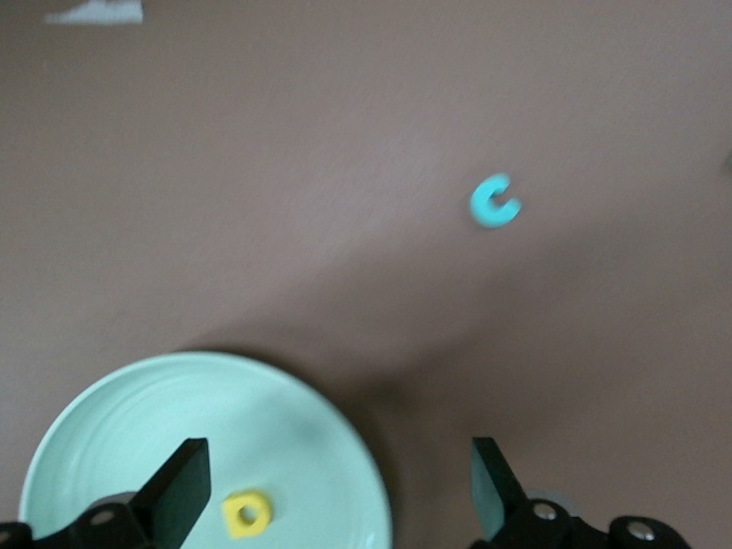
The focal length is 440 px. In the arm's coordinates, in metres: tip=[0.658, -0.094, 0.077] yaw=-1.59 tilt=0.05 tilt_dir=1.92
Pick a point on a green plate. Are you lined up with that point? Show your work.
Green plate: pixel (280, 440)
Spot straight below the gripper: (357, 376)
Error right in the image ≈ -0.042 m
Error up in the image ≈ -0.034 m
Image right, in the arm's axes = (cos(yaw), sin(yaw)) = (cos(-1.59), sin(-1.59)) = (-0.019, -1.000)
Image up, in the arm's axes = (-sin(yaw), cos(yaw)) = (1.000, -0.019)
Move = error right × image right + error up × image up = -0.042 × (-0.019, -1.000) + (-0.034) × (1.000, -0.019) = (-0.033, 0.043) m
New position = tip + move = (0.658, -0.094) + (-0.033, 0.043) = (0.625, -0.051) m
Distance to move = √((-0.033)² + 0.043²) = 0.054 m
Lined up (within 0.02 m)? 0.054 ≥ 0.02, so no
